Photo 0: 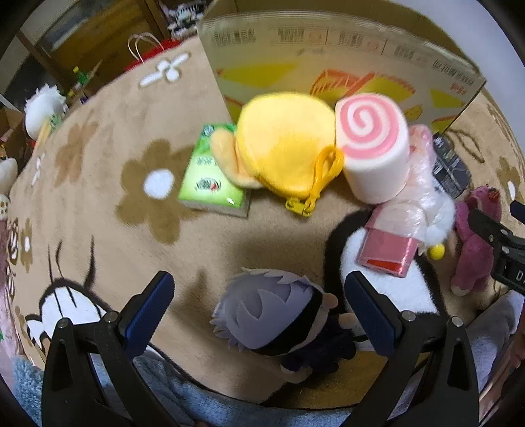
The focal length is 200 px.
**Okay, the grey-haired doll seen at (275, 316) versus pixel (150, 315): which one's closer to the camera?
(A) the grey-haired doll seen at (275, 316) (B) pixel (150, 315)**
B

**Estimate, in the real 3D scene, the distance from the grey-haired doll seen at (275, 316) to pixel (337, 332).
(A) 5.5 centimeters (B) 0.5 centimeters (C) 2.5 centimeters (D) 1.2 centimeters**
A

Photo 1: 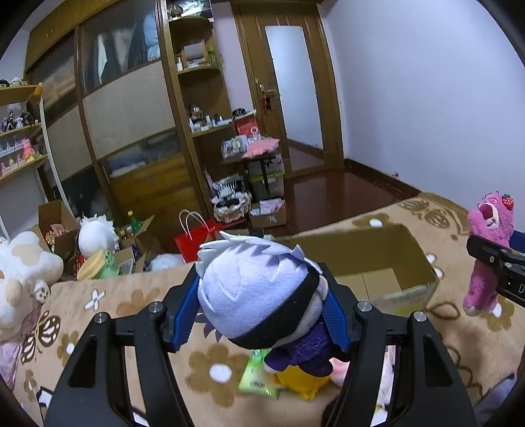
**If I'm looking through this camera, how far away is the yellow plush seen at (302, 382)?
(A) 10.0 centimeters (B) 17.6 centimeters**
B

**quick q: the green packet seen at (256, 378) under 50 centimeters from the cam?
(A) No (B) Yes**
B

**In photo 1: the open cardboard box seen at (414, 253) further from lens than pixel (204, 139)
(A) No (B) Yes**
A

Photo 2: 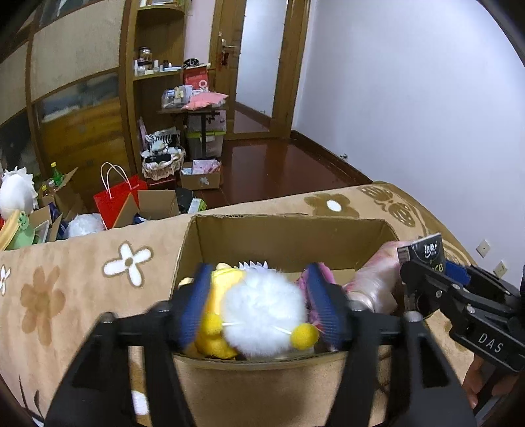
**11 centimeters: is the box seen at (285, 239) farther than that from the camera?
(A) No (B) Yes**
B

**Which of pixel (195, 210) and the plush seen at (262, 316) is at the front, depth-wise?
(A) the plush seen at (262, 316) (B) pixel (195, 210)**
A

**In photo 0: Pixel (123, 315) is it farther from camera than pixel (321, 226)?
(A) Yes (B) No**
B

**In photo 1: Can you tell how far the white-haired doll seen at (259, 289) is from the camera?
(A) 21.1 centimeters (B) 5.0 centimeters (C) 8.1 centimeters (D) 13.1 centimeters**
C

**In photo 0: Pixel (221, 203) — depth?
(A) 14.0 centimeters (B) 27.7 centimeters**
A

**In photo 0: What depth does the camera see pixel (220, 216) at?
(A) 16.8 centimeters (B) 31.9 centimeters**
A

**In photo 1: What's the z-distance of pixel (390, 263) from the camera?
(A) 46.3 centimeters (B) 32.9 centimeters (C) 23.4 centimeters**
B

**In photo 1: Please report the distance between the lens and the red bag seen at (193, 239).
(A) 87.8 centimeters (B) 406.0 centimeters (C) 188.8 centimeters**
A

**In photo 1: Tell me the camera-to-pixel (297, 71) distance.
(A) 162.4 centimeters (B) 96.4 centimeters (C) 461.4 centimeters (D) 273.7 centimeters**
A

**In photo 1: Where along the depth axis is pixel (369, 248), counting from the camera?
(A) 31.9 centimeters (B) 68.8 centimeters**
A

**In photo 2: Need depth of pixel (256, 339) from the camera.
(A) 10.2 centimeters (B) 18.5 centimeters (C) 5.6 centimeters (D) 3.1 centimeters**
A

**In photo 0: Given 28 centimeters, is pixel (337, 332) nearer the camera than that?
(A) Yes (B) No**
A

